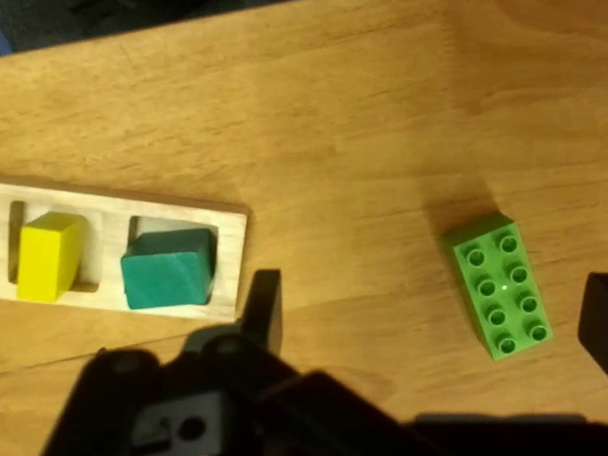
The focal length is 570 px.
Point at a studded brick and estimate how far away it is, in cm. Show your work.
Location: (501, 295)
Opposite edges: (476, 222), (523, 349)
Size in the image = √((523 − 476)² + (349 − 222)²) = 135 px
Physical size ≈ 6.6 cm
Depth = focal length × physical size ÷ size in the image = 570 × 6.6 ÷ 135 = 27.9 cm
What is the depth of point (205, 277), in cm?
25.8
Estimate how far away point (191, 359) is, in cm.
11.6
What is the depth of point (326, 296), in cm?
28.0
